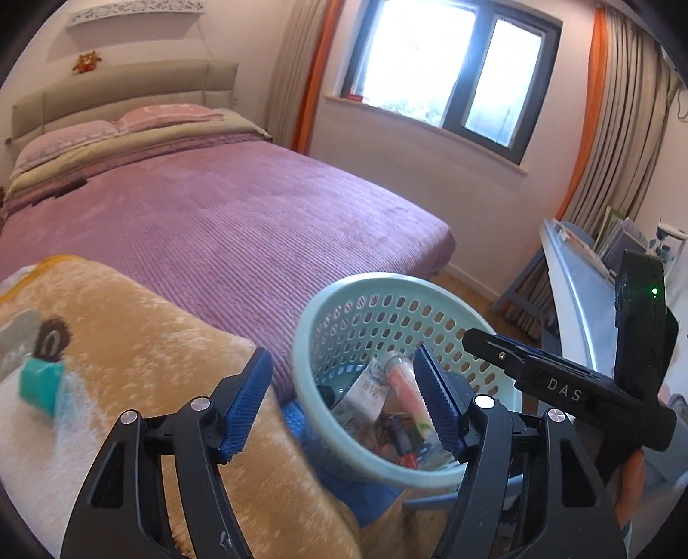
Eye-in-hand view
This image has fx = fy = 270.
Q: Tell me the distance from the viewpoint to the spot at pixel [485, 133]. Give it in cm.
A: ~139.4 cm
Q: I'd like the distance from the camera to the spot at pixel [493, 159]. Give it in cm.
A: ~136.1 cm
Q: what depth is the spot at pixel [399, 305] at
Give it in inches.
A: ~14.5 in
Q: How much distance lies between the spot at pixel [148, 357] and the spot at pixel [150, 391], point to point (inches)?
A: ~1.1 in
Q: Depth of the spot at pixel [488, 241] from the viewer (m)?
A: ~1.601 m
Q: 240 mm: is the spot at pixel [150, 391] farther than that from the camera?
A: no
